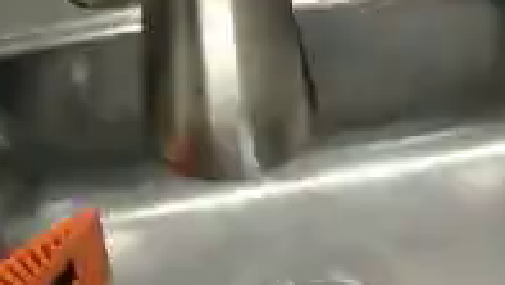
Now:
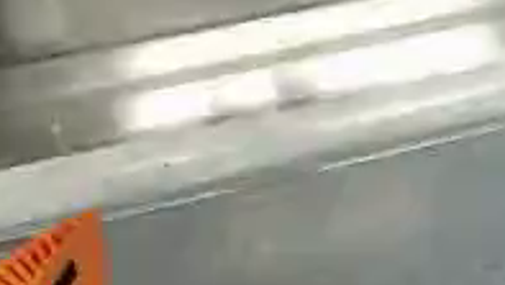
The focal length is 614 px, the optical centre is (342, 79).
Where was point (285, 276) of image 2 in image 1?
out of view
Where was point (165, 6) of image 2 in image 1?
out of view
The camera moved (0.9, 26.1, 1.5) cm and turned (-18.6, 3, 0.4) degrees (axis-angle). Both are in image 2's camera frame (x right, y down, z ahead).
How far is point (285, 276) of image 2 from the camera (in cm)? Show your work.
In image 1: out of view, so can't triangulate
Estimated depth ≈ 111.8 cm
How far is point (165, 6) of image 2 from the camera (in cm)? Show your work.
In image 1: out of view, so can't triangulate
Estimated depth ≈ 50.9 cm
